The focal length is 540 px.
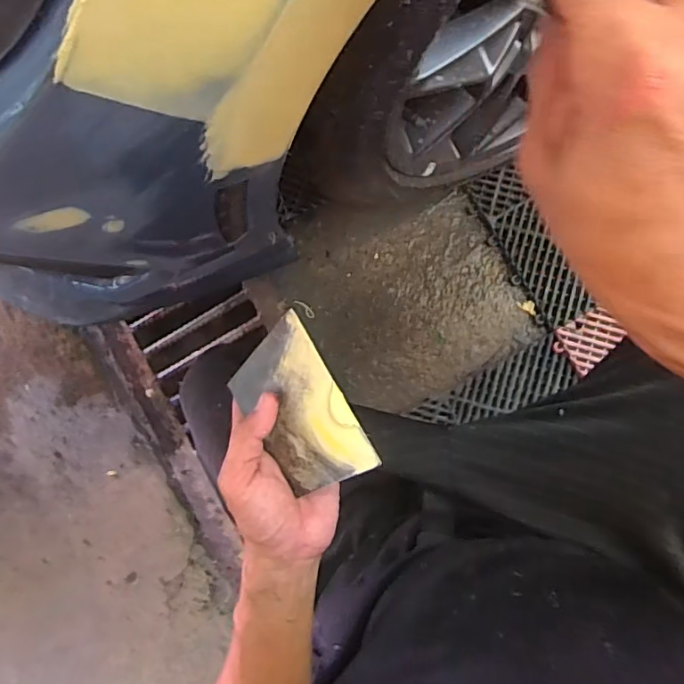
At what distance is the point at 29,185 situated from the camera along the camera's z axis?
0.332m

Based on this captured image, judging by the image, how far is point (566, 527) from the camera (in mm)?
485

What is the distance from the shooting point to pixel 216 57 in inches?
10.87

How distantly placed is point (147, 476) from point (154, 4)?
2.801ft

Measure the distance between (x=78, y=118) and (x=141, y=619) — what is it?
90.4cm

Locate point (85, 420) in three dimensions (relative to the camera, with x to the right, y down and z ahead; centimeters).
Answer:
(-46.4, 14.2, 96.7)

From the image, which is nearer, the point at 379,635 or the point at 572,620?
the point at 572,620

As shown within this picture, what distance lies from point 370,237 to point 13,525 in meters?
0.808

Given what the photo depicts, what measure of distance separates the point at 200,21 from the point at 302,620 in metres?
0.407

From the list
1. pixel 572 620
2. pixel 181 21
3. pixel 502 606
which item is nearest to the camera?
pixel 181 21

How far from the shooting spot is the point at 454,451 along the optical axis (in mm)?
524

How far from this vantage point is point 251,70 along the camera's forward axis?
294 mm

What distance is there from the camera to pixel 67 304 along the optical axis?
725mm

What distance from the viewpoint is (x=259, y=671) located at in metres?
0.408

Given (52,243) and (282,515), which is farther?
(52,243)

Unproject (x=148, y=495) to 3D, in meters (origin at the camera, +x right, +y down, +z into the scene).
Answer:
(-0.343, 0.272, 0.948)

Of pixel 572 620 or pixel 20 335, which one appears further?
pixel 20 335

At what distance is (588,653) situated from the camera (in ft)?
1.075

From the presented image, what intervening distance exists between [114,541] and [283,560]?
2.249 ft

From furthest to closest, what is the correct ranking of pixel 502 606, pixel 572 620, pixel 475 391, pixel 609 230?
pixel 475 391 → pixel 502 606 → pixel 572 620 → pixel 609 230

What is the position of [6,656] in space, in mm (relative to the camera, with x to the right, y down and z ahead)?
(-615, 577, 982)

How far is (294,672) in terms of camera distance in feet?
1.375

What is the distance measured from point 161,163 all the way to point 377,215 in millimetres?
584
